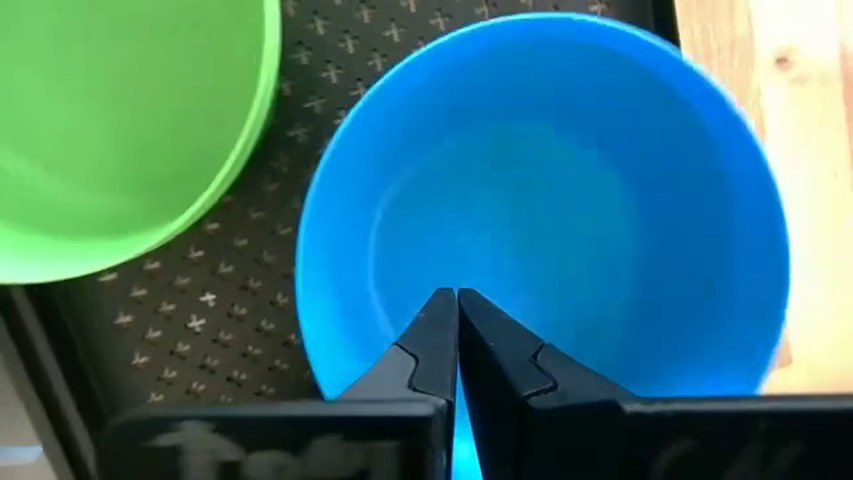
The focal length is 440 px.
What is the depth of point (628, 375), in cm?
13.9
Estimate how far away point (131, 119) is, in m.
0.138
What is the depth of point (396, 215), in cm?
14.7
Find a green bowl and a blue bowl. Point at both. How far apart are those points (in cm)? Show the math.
Green bowl: pixel (137, 79), depth ≈ 13.6 cm
Blue bowl: pixel (543, 175), depth ≈ 14.9 cm
Offset across the image ≈ 13.4 cm
Depth offset = 14.9 − 13.6 = 1.3 cm
Distance = √(offset across the image² + depth offset²) = √(13.4² + 1.3²) = 13.5 cm
